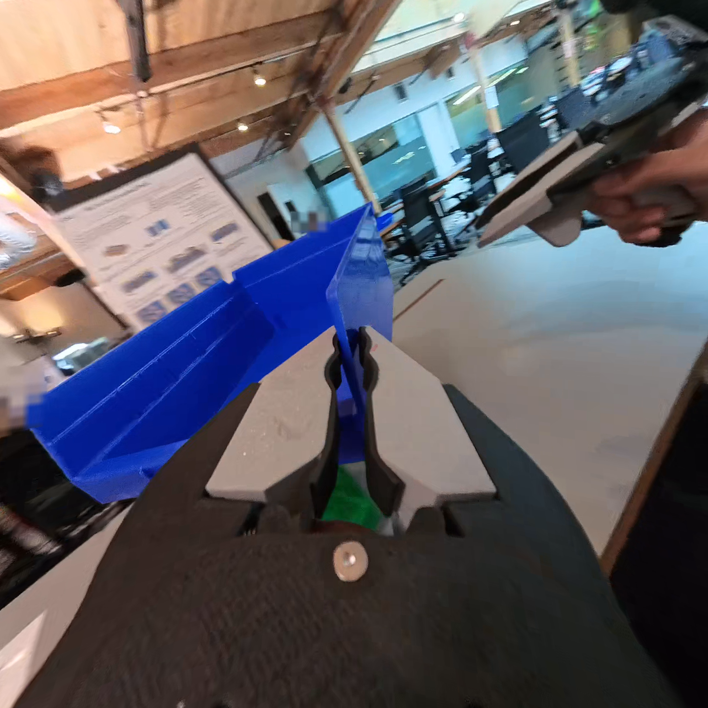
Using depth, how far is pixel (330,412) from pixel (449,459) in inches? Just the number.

1.3

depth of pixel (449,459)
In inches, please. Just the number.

2.8

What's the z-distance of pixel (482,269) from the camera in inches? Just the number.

32.8

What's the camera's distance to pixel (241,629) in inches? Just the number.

1.7

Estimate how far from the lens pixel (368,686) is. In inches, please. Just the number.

1.5

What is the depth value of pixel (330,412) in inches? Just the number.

3.3

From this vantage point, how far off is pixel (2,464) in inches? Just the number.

60.0

